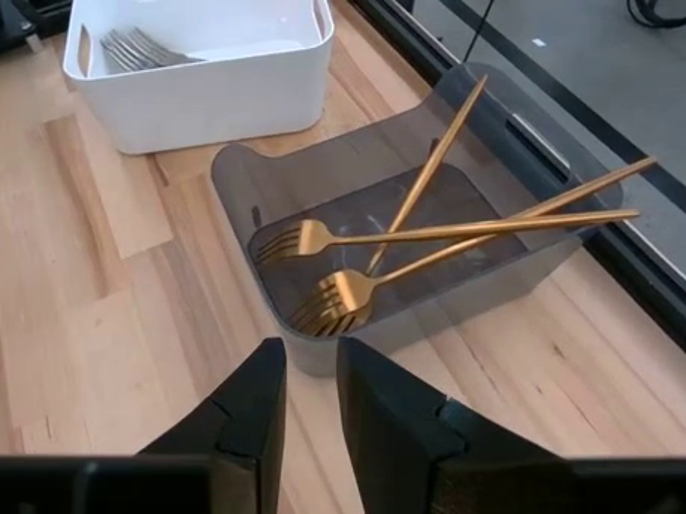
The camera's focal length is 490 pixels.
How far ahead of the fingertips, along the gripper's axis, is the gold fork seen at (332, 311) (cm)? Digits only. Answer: 16.5
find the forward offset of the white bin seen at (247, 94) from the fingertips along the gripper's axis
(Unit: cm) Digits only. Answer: 28.1
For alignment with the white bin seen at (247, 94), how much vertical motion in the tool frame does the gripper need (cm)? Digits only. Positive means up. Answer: 5.3
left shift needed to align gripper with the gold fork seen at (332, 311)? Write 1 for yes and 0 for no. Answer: 0
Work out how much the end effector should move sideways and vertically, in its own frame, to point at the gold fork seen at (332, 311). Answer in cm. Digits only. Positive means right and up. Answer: 2.5, -6.6
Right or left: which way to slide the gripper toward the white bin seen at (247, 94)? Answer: left
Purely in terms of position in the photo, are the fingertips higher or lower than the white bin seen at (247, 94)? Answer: lower
